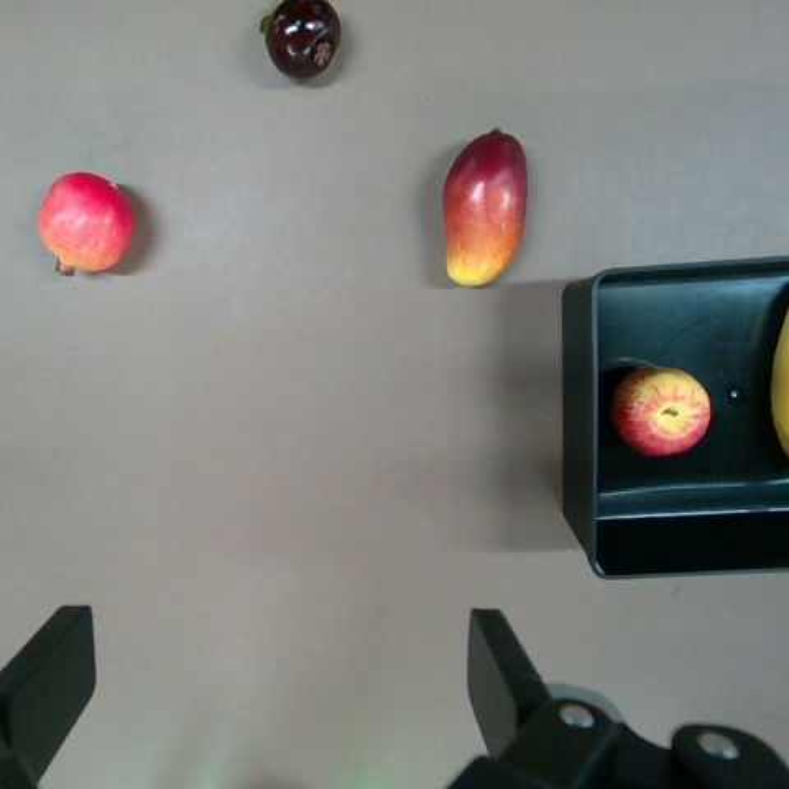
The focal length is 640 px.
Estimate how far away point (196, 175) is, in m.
0.564
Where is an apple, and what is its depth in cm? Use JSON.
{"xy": [661, 406], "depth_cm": 50.8}
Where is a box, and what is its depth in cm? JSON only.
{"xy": [727, 505], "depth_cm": 58.8}
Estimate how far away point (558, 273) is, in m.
0.560
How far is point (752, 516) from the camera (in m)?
0.580
